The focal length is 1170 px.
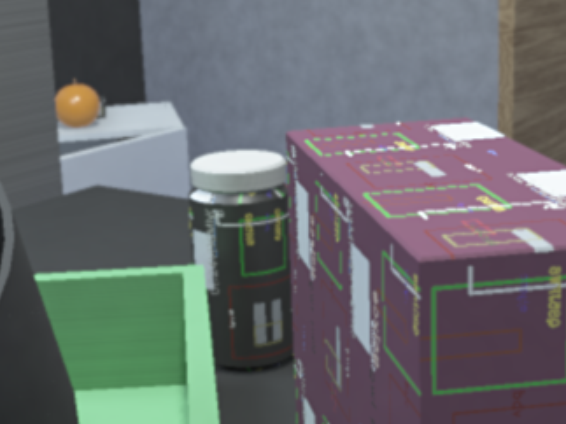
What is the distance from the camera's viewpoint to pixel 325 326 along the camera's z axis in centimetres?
36.9

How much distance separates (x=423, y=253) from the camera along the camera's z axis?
0.26 meters

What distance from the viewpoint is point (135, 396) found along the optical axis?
697 mm

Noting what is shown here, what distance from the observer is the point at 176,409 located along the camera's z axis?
67.9cm

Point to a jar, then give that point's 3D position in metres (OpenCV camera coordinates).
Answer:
(244,256), at (-0.024, 0.027, 0.713)

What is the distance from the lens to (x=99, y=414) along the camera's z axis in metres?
0.67
